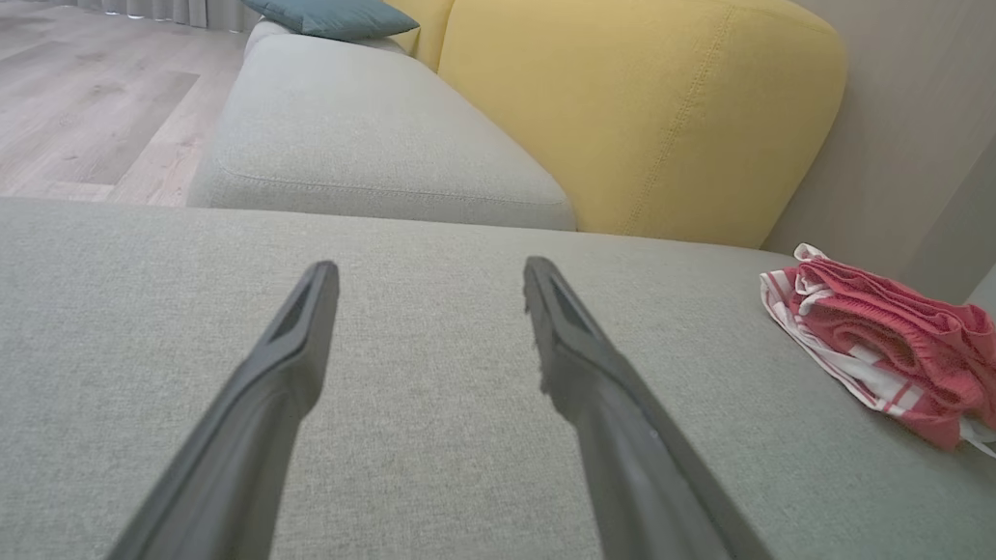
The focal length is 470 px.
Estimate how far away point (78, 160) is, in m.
1.209
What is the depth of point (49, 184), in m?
1.082
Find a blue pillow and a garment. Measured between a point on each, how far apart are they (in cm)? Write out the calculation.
Blue pillow: pixel (327, 13), depth: about 156.9 cm
Garment: pixel (901, 348), depth: about 32.6 cm
Difference across the image: about 106.5 cm
Depth difference = 156.9 - 32.6 = 124.3 cm
Distance = sqrt(difference across the image^2 + depth difference^2) = sqrt(106.5^2 + 124.3^2) = 163.7 cm
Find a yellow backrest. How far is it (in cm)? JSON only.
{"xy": [641, 87], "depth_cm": 68.6}
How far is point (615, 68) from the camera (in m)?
0.743
